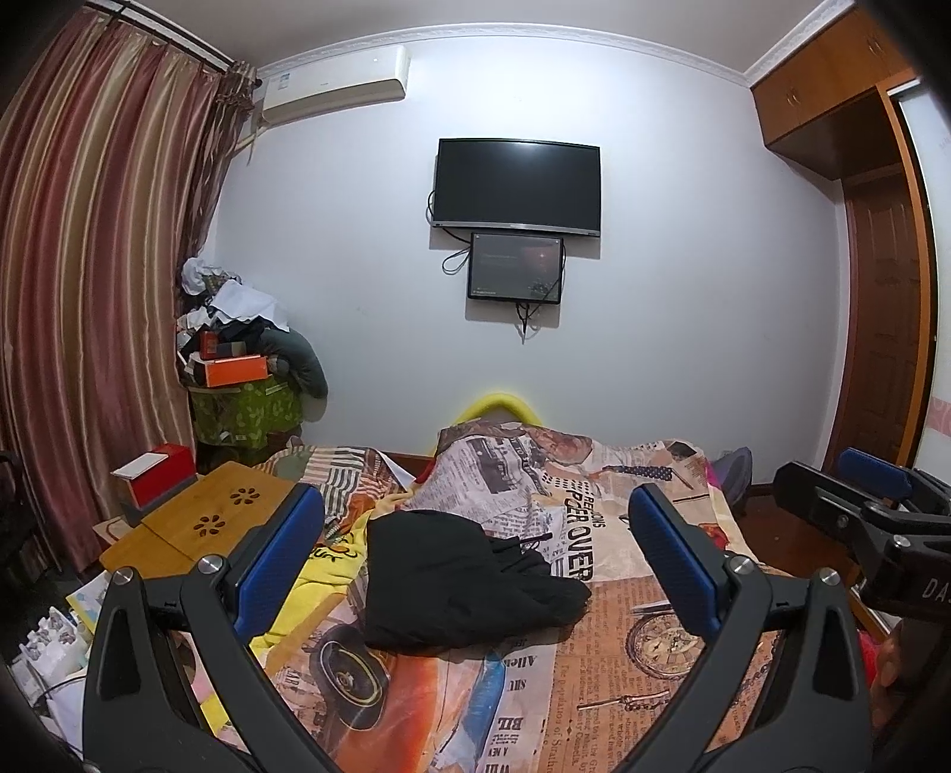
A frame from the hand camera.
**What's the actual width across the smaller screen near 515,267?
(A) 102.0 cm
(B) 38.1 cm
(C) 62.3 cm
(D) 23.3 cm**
(B)

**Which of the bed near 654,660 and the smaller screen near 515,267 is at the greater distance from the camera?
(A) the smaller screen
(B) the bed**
(A)

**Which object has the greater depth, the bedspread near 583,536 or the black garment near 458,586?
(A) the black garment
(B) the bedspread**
(B)

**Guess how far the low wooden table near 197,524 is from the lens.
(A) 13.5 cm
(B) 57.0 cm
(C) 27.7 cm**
(B)

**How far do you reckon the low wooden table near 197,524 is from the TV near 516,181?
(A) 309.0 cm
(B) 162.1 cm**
(B)

